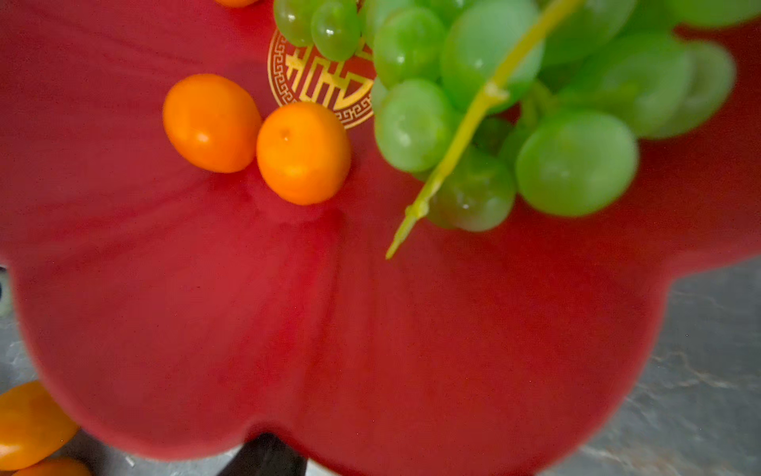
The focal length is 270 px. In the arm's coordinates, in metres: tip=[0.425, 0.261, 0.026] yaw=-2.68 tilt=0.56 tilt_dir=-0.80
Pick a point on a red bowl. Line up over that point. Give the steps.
Red bowl: at (220, 316)
Going straight down, the gripper lands at: (369, 389)
Offset right in the picture ≈ -0.048 m
Offset up in the picture ≈ 0.025 m
Picture right, in the arm's axes = (cos(yaw), sin(yaw)) = (cos(-2.68), sin(-2.68)) = (-0.895, -0.445)
Picture up, in the arm's axes = (-sin(yaw), cos(yaw)) = (0.445, -0.895)
Move = offset right × picture right + offset up × picture up = -0.048 × (-0.895, -0.445) + 0.025 × (0.445, -0.895) = (0.054, -0.001) m
New position = tip + move = (0.425, 0.261) + (0.054, -0.001) = (0.479, 0.260) m
Length of the move = √(0.054² + (-0.001)²) = 0.054 m
Already lined up (within 0.02 m)? 0.054 ≥ 0.02, so no
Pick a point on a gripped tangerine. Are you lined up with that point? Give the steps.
Gripped tangerine: at (302, 146)
Going straight down, the gripper lands at: (369, 389)
Offset right in the picture ≈ -0.017 m
Offset up in the picture ≈ 0.076 m
Picture right, in the arm's axes = (cos(yaw), sin(yaw)) = (cos(-2.68), sin(-2.68)) = (-0.895, -0.445)
Picture up, in the arm's axes = (-sin(yaw), cos(yaw)) = (0.445, -0.895)
Move = offset right × picture right + offset up × picture up = -0.017 × (-0.895, -0.445) + 0.076 × (0.445, -0.895) = (0.049, -0.060) m
New position = tip + move = (0.425, 0.261) + (0.049, -0.060) = (0.474, 0.201) m
Length of the move = √(0.049² + (-0.060)²) = 0.077 m
Lined up (within 0.02 m)? 0.077 ≥ 0.02, so no
